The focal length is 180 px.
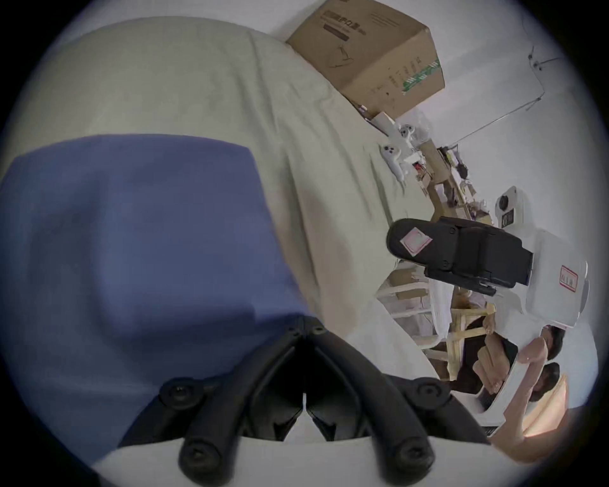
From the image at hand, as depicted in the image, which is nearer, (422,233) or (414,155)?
(422,233)

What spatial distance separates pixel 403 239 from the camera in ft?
0.438

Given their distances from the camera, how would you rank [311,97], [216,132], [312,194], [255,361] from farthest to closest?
[311,97] → [312,194] → [216,132] → [255,361]

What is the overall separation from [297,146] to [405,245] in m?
0.168

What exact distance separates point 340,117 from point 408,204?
0.284 meters

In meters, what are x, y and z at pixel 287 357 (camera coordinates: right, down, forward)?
(-0.008, 0.051, 0.072)

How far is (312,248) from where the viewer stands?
0.161m

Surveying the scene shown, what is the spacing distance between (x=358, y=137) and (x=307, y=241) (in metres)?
0.363

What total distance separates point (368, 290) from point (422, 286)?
1.297 ft

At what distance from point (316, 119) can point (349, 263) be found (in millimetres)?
257

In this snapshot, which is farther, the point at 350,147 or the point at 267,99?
the point at 350,147

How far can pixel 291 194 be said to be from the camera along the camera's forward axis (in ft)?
0.549

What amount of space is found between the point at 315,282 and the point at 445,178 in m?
1.570

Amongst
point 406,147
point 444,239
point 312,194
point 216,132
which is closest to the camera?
point 444,239

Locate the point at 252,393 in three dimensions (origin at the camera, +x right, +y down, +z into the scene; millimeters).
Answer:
(-18, 51, 46)

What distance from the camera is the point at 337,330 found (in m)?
0.154

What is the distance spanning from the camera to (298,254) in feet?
0.491

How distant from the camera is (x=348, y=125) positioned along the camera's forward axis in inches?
14.53

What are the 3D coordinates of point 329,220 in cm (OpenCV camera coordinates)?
(2.6, -2.6, 19.1)

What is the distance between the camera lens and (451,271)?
103 mm

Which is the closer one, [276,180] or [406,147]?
[276,180]

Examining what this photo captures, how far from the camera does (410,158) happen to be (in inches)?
28.60

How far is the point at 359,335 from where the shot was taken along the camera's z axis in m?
0.172
